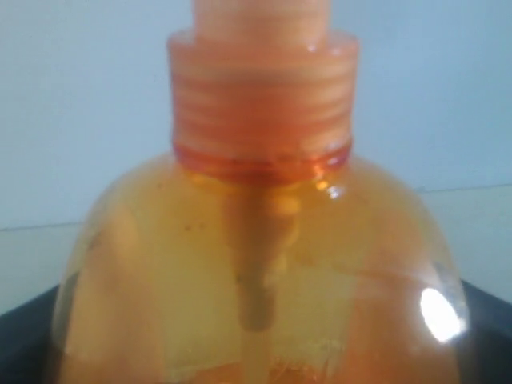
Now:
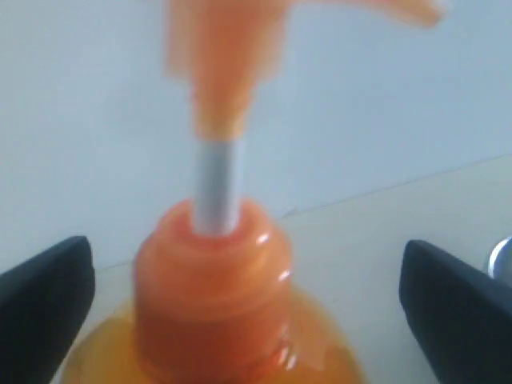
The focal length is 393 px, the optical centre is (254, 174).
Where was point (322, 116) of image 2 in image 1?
[462, 106]
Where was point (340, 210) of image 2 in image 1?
[453, 205]
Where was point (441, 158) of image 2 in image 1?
out of view
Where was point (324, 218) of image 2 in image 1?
[434, 210]
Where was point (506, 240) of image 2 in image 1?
out of view
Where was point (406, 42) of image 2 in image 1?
out of view
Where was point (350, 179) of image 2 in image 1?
[473, 174]
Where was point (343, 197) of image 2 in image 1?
[459, 190]
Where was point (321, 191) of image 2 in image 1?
[437, 181]
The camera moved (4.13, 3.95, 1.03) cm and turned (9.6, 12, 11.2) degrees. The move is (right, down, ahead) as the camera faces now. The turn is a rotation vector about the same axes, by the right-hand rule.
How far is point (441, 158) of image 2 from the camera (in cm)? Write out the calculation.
In image 1: out of view, so can't triangulate
Estimated depth ≈ 62.1 cm
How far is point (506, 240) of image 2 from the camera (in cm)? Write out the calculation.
In image 1: out of view, so can't triangulate
Estimated depth ≈ 34.0 cm
